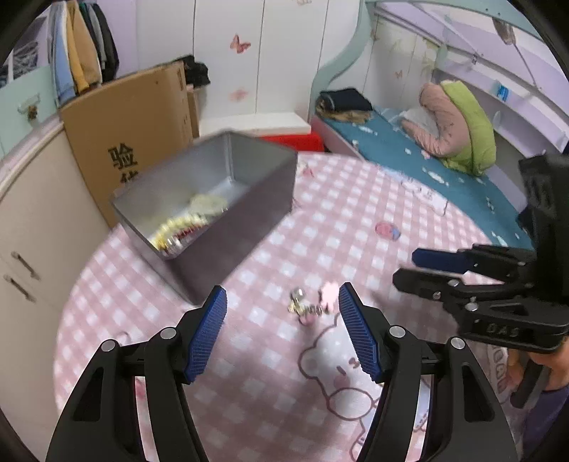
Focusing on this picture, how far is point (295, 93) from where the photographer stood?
4.141ft

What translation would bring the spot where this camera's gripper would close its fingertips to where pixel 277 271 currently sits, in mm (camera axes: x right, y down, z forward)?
(-3, -6, 54)

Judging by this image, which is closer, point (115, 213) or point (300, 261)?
point (115, 213)

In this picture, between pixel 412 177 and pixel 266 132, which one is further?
pixel 266 132

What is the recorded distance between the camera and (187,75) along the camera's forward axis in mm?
793

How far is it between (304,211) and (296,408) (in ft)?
0.614

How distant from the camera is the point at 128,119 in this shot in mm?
510

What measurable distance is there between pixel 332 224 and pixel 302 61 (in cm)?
141.3

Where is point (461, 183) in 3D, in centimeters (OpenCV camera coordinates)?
(105.4, -31.2, 93.1)

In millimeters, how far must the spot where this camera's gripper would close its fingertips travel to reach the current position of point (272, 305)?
39

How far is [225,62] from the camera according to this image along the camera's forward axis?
97.7 cm

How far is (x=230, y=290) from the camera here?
0.559 feet

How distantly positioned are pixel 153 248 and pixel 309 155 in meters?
0.268

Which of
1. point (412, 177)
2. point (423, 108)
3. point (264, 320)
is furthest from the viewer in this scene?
point (423, 108)

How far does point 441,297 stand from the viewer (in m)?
0.110

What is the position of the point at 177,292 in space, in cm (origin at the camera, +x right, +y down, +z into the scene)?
(-8.4, 4.6, 16.2)

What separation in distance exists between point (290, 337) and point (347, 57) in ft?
5.420

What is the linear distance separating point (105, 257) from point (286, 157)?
0.701 ft

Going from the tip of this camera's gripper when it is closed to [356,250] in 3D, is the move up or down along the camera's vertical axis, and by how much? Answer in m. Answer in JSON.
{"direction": "up", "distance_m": 0.022}

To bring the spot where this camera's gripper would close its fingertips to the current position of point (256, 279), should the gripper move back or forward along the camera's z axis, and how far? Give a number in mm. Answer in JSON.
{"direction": "forward", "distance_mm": 48}

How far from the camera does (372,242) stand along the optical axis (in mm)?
212

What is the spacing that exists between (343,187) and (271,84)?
129.8 centimetres

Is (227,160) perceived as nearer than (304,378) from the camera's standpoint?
No

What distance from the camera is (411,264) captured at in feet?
0.646

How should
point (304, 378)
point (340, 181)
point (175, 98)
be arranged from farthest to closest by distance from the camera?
1. point (175, 98)
2. point (340, 181)
3. point (304, 378)

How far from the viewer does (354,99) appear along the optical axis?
1139 millimetres

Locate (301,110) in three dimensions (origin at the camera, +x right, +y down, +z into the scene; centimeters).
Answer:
(14.5, -89.0, 137.0)
